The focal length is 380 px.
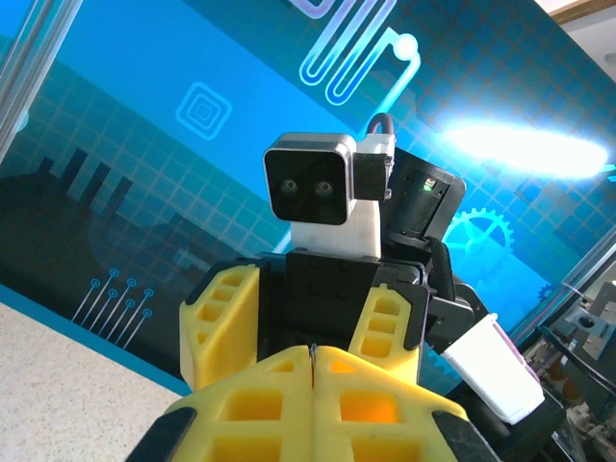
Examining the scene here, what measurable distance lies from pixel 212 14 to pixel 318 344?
57.3cm

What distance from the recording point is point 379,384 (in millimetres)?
71

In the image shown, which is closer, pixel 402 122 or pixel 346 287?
pixel 346 287

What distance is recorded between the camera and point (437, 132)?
65.4cm

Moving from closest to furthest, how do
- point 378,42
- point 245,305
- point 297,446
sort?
point 297,446
point 245,305
point 378,42

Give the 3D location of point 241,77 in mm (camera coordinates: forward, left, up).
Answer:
(612, 109, 250)

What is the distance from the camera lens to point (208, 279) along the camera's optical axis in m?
0.181

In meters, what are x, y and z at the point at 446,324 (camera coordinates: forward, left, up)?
(0.278, -0.103, -0.070)

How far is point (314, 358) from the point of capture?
0.082m

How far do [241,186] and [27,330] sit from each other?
44.0 centimetres

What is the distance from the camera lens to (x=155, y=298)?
0.719 metres

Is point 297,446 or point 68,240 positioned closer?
point 297,446

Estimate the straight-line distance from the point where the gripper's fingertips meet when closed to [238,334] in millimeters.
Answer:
81

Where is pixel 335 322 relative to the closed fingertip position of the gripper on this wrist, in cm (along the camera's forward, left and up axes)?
(10.8, -1.4, -1.5)

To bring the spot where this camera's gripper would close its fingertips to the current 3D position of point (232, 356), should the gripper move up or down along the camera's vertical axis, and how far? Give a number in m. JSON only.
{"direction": "down", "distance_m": 0.020}

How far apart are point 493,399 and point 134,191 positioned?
618 millimetres

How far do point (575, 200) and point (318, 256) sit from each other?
718mm

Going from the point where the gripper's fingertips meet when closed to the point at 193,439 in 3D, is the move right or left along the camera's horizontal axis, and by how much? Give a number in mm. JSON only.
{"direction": "left", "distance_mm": 18}

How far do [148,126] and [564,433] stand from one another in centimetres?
93.9

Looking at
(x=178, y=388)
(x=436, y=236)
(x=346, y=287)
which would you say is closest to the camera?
(x=346, y=287)

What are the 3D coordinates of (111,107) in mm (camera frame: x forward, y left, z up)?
(615, 326, 204)

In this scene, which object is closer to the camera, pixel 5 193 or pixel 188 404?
pixel 188 404

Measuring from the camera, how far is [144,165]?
646mm

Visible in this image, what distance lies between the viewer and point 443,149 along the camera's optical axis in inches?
26.15

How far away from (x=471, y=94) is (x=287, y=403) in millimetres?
690

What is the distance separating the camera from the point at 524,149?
0.671m

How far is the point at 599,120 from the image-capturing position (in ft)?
2.175
